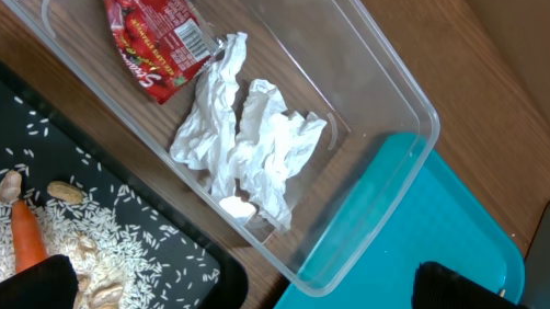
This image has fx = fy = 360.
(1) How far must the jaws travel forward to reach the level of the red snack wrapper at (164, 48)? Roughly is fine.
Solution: Only counting the approach direction, the red snack wrapper at (164, 48) is forward of the fingertip plane by 0.21 metres.
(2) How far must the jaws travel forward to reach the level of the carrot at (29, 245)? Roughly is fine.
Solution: Only counting the approach direction, the carrot at (29, 245) is forward of the fingertip plane by 0.12 metres.
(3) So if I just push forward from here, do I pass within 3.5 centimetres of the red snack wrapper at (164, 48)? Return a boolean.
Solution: false
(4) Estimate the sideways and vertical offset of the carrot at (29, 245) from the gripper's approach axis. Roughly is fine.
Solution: The sideways and vertical offset from the gripper's axis to the carrot at (29, 245) is 0.15 metres left and 0.10 metres down.
